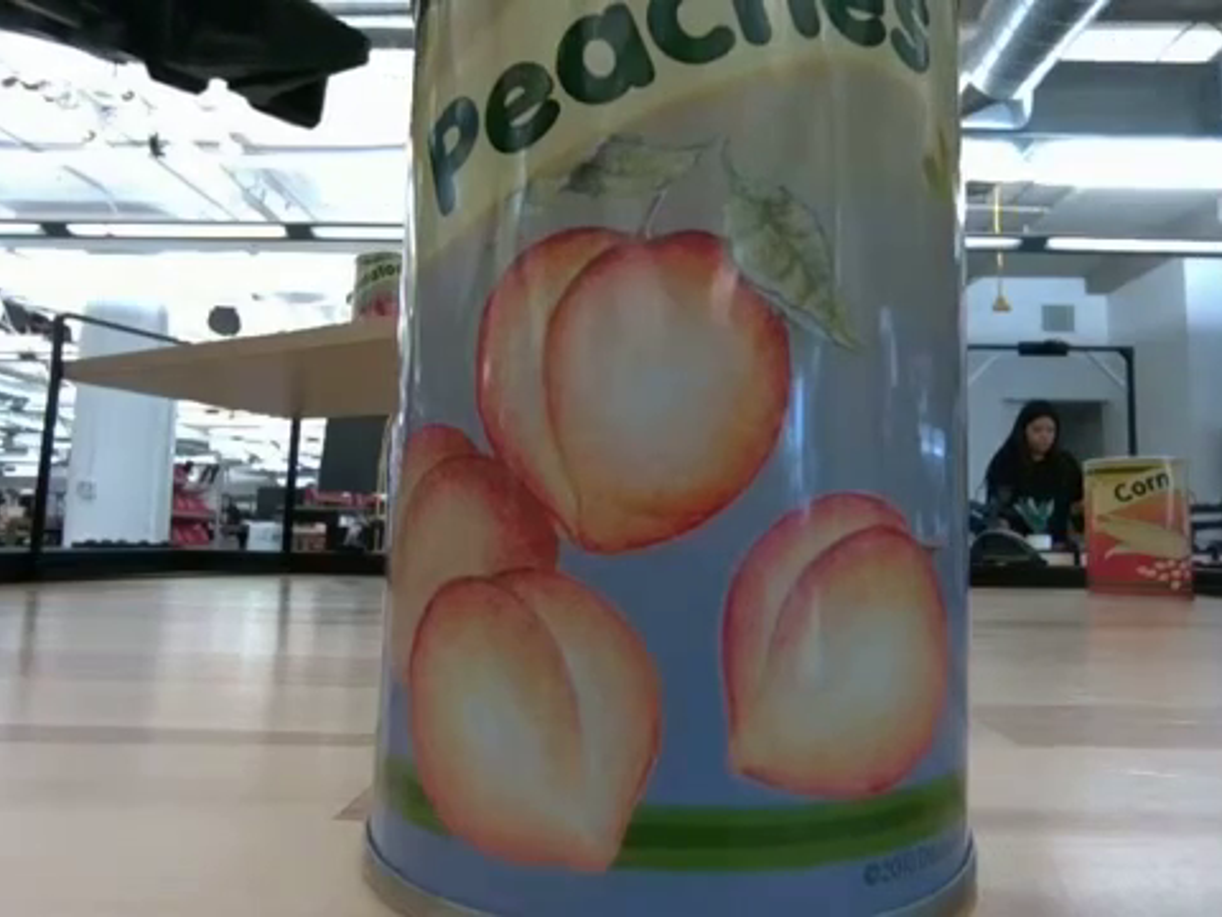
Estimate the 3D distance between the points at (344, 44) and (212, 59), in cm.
5.5
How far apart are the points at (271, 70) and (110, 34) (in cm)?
6.5
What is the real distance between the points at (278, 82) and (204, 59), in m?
0.036
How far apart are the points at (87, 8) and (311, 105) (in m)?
0.117
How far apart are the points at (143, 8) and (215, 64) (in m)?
0.035
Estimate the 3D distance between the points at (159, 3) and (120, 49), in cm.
3.4
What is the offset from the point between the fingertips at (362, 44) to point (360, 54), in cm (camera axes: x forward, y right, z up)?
-0.2, -0.1, -0.5
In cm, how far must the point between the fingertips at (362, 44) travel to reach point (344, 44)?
0.8
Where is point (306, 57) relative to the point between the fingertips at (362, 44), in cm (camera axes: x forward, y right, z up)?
-0.4, -2.2, -0.8
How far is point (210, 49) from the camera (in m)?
0.349
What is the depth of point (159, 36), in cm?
33.6
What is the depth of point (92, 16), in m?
0.354
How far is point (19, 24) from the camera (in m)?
0.359
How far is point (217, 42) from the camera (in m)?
0.349
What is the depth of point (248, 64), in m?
0.354
